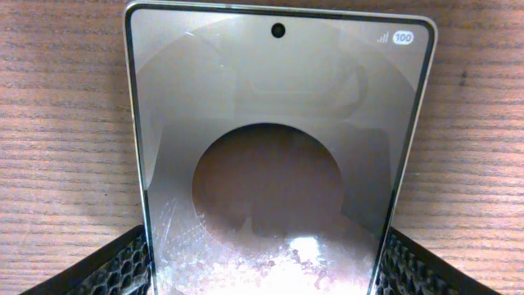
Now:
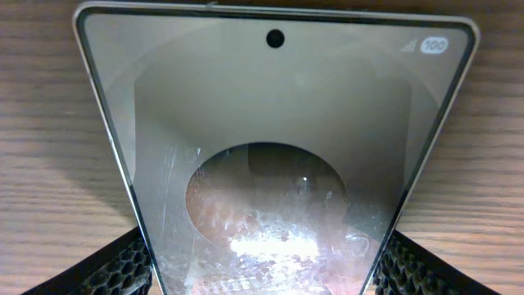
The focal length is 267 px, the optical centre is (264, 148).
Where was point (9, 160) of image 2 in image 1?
[68, 249]
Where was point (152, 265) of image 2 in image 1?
moved
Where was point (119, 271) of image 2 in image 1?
on the gripper
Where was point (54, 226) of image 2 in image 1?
out of view
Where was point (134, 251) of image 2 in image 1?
on the gripper
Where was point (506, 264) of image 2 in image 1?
out of view
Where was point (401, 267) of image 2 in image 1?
on the gripper
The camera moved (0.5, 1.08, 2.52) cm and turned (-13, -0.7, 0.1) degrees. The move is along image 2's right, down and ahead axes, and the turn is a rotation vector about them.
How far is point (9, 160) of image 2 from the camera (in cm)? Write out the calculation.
Match in image 1: (68, 249)
Lens distortion: small
Without the rotation = (68, 249) rotated by (13, 0.7, -0.1) degrees = (84, 184)
Shift in x = 84 - 9 = 75 px
Pixels from centre = 84 - 264 = -180 px
Depth = (focal length * move right - pixels from centre * move ahead) / shift = (267 * 0.5 - (-180) * 2.52) / 75 = (133.5 - (-453.6)) / 75 = 587.1 / 75 = 7.8 cm
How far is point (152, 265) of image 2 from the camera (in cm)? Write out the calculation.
Match in image 1: it moved, so can't triangulate
Estimated depth: about 9.4 cm
